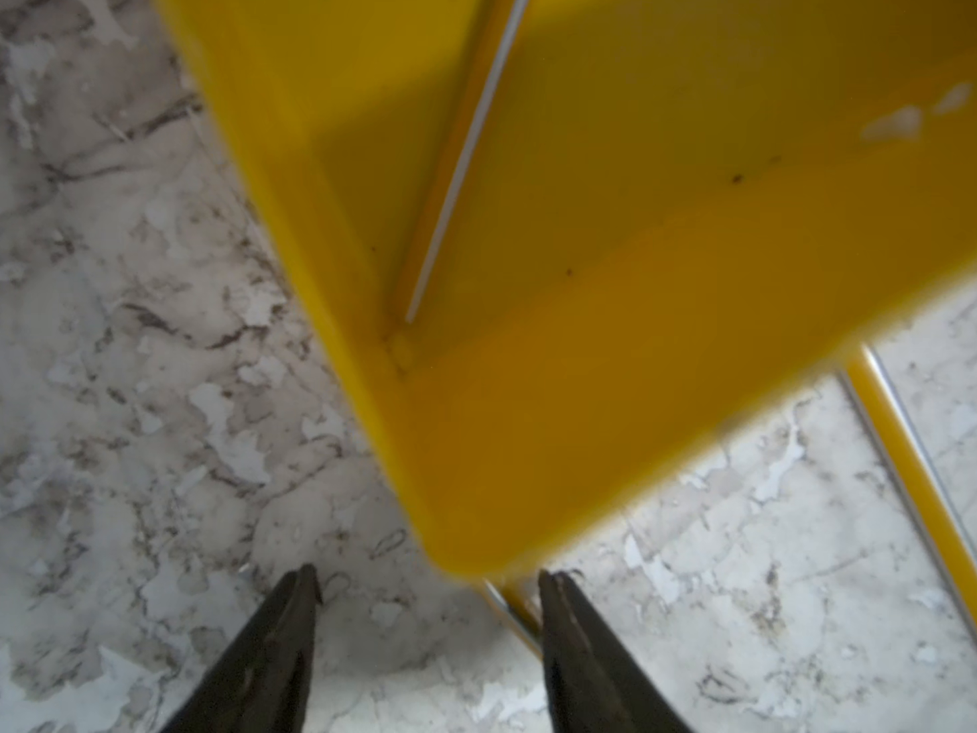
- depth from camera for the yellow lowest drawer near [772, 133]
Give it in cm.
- 10 cm
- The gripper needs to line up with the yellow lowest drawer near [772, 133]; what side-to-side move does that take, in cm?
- right: 7 cm
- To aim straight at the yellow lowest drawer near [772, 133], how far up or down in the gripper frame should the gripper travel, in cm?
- up: 8 cm
